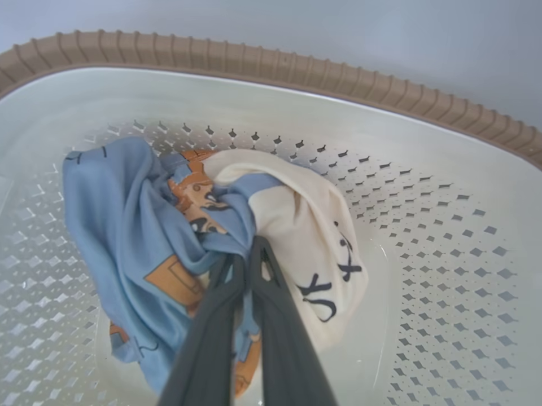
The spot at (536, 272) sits 14.2 cm from the camera.
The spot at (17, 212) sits 12.6 cm from the camera.
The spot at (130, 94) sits 11.5 cm from the camera.
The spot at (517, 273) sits 15.1 cm from the camera.
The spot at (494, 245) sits 15.8 cm from the camera.
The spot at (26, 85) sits 9.5 cm from the camera.
